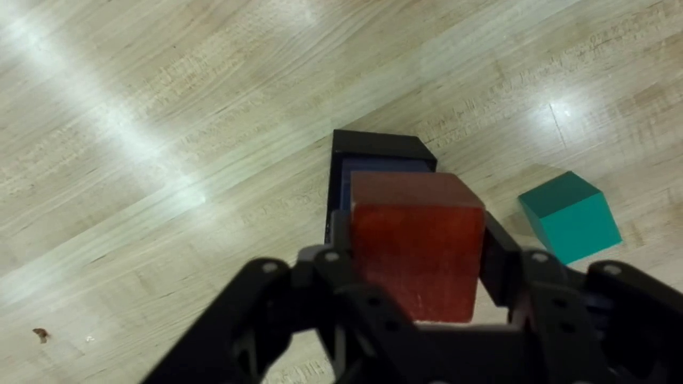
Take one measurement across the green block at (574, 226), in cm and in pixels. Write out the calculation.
Physical size ≈ 6.4 cm
Edges: (551, 179), (589, 255)
Apparent size = sqrt((589 - 551)^2 + (255 - 179)^2) = 85 px
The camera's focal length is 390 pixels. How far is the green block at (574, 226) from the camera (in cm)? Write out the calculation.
Distance = focal length * physical size / apparent size = 390 * 6.4 / 85 = 29.4 cm
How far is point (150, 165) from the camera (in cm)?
32.0
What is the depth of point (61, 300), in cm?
36.8
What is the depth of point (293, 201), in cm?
32.8
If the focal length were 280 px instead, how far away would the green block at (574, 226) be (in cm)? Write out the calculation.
Distance = focal length * physical size / apparent size = 280 * 6.4 / 85 = 21.1 cm
